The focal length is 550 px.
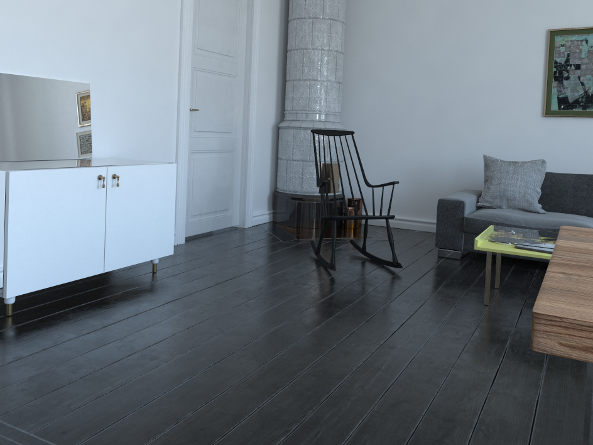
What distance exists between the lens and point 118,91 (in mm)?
3872

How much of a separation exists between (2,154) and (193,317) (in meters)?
1.44

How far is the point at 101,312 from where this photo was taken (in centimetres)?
296

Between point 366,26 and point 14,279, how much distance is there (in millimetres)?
4390

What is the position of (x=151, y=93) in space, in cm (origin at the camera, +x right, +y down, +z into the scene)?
(-111, -98, 416)

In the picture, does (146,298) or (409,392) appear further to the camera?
(146,298)

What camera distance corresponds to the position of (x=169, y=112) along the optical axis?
4367 millimetres

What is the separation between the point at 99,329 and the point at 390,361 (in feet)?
4.49

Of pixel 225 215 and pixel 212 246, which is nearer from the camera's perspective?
pixel 212 246

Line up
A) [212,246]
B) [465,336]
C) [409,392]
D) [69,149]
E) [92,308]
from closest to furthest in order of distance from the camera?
1. [409,392]
2. [465,336]
3. [92,308]
4. [69,149]
5. [212,246]

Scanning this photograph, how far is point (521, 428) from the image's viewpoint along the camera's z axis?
6.51 ft

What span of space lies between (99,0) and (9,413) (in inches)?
107

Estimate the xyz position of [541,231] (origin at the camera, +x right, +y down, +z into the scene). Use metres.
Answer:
(4.40, 0.16, 10.00)

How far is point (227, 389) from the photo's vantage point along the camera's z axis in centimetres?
219

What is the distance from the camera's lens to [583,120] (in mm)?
4940

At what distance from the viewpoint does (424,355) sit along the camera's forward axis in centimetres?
257

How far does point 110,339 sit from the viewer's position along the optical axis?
2.61 m

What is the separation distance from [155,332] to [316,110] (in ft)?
11.1

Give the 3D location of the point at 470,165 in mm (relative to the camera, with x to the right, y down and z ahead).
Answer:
(1739, -565, 5469)

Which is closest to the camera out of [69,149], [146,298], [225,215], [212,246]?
[146,298]

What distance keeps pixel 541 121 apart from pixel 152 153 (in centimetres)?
354

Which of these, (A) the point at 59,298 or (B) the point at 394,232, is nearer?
(A) the point at 59,298

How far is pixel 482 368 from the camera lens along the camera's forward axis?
2.45 m
